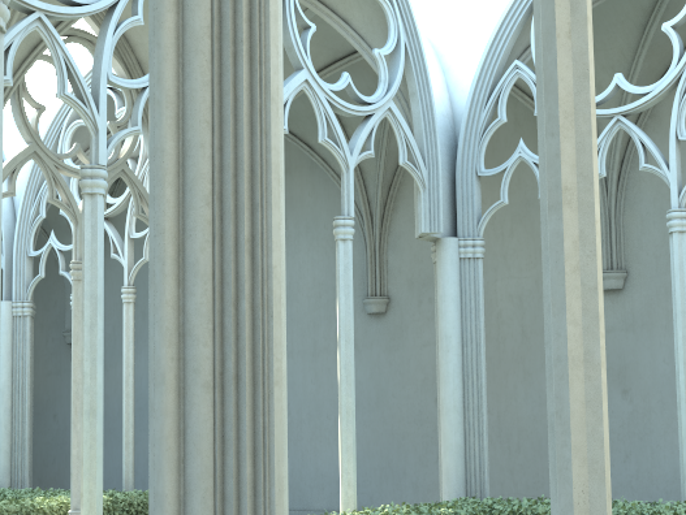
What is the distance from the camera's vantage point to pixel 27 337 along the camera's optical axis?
65.4 ft

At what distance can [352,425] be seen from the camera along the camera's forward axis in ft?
40.4

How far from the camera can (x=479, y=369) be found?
547 inches

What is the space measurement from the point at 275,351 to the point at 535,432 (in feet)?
46.4

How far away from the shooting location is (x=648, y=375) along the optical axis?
1690 cm

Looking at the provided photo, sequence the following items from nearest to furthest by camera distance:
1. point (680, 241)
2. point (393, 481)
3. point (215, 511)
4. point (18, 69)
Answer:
point (215, 511), point (680, 241), point (18, 69), point (393, 481)

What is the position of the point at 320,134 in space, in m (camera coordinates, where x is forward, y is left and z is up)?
(12.47, 0.23, 1.31)

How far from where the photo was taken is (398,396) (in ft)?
65.3

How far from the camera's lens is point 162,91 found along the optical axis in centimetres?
465

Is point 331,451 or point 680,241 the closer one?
point 680,241

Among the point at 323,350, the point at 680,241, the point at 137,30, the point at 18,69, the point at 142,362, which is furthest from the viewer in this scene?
the point at 142,362

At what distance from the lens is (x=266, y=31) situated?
4710 millimetres

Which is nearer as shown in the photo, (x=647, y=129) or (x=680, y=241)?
(x=680, y=241)

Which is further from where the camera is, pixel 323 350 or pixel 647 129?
pixel 323 350

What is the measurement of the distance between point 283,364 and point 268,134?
0.96 m

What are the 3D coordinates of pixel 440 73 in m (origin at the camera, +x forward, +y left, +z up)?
(15.41, -1.30, 2.44)

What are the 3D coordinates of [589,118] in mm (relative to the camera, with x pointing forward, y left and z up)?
(3709, -796, 448)

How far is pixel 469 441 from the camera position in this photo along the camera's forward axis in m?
13.8

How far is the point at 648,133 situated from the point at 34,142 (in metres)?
8.85

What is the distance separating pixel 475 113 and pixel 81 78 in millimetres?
5720

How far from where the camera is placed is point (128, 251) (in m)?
18.4

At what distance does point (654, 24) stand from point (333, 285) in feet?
25.6

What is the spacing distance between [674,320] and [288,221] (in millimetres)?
10835
